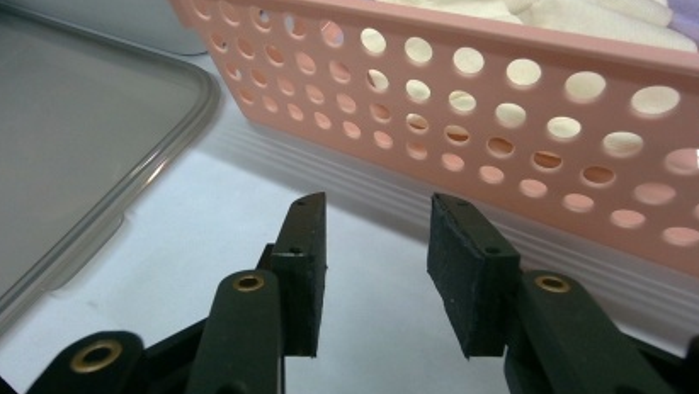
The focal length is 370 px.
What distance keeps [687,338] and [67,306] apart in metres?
0.230

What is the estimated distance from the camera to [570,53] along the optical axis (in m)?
0.087

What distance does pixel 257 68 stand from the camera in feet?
0.513

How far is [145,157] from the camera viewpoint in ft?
0.641

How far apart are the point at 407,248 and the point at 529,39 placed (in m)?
0.087

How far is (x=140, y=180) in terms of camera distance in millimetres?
187

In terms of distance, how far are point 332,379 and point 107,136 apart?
184 millimetres

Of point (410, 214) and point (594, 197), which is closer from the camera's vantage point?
point (594, 197)

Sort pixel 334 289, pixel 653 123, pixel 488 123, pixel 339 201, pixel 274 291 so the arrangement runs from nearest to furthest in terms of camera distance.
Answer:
pixel 274 291 < pixel 653 123 < pixel 488 123 < pixel 334 289 < pixel 339 201

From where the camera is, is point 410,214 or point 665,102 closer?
point 665,102

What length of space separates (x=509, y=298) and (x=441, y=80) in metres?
0.069

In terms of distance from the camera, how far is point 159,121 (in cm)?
20.9

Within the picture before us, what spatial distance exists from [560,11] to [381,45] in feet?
0.399

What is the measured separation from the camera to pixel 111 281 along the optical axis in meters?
0.156

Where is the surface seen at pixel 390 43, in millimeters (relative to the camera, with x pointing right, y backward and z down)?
(12, -111, -46)

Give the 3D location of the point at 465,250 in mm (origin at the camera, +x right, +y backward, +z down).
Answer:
(25, -78, 11)

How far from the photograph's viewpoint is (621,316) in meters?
0.125

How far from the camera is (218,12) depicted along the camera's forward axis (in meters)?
0.138

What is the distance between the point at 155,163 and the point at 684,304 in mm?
232

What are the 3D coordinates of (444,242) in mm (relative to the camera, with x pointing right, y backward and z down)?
(23, -90, 11)

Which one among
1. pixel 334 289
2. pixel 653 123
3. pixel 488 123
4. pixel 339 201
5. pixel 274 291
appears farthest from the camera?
pixel 339 201

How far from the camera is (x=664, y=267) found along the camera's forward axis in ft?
0.429
